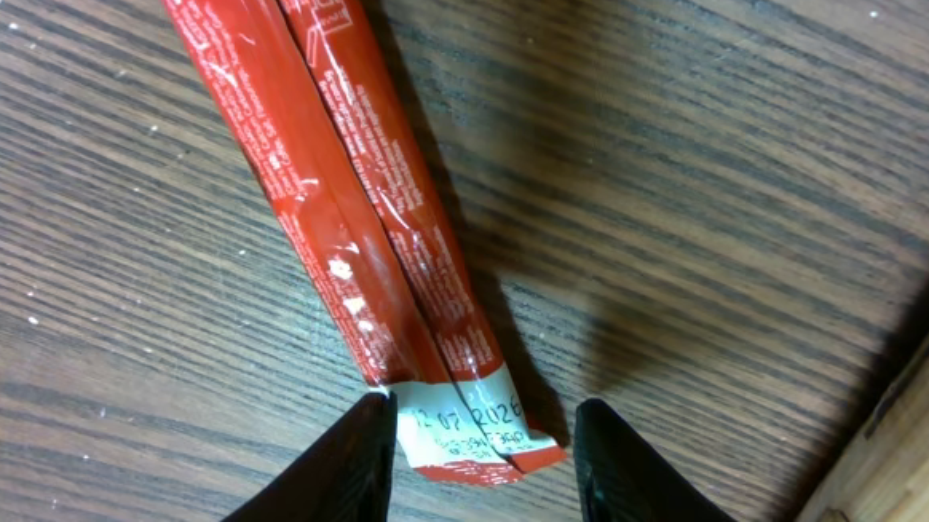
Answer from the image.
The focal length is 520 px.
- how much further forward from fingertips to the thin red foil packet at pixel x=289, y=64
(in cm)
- 0.8cm
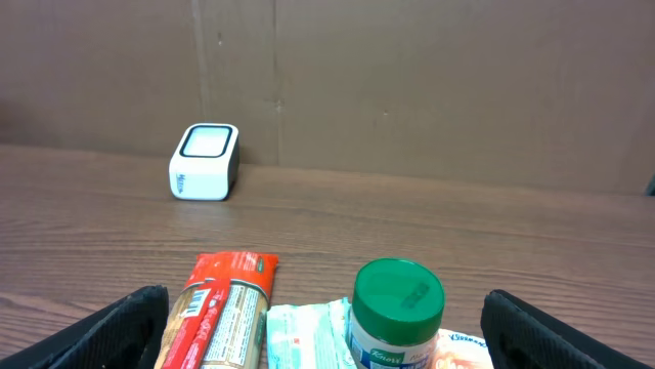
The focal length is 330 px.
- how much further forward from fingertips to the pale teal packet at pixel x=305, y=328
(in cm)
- 13.0cm
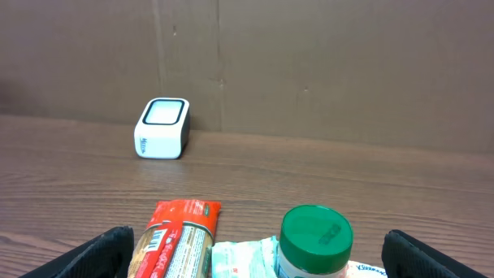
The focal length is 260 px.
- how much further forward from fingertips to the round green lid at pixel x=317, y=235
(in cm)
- 10.7cm
